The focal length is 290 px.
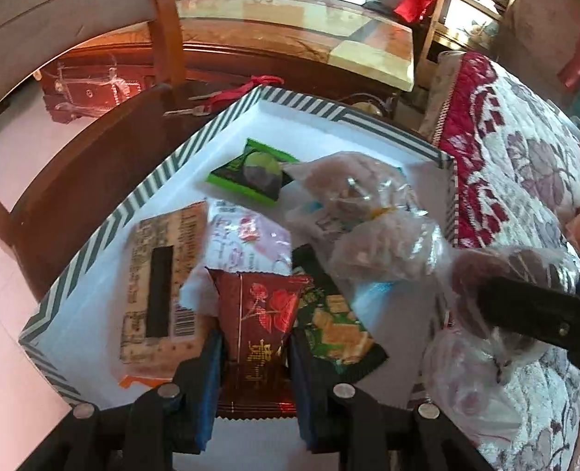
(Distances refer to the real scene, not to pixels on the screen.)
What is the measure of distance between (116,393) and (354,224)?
0.180 metres

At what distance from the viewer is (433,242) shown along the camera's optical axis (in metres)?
0.160

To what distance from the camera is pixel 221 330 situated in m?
0.108

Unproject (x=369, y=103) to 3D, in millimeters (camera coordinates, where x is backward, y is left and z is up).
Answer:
(-522, -168, 271)

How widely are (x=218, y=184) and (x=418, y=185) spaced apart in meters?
0.192

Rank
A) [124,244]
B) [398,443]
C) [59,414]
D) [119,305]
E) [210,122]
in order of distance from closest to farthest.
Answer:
[398,443]
[119,305]
[124,244]
[210,122]
[59,414]

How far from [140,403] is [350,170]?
16.3cm

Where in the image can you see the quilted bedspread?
[537, 167]

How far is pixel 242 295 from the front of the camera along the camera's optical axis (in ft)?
0.375

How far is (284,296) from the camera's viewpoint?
11.9cm

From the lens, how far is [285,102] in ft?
0.954

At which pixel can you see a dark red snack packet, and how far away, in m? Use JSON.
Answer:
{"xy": [259, 315], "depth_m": 0.111}

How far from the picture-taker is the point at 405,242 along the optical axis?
157mm

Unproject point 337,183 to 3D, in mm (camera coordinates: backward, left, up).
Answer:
(-175, -30, 33)

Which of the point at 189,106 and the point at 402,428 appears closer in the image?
the point at 402,428

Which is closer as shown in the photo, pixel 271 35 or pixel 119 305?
pixel 119 305

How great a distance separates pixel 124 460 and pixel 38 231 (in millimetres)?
258

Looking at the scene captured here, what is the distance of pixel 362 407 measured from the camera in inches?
2.66

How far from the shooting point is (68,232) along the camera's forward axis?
0.196 meters
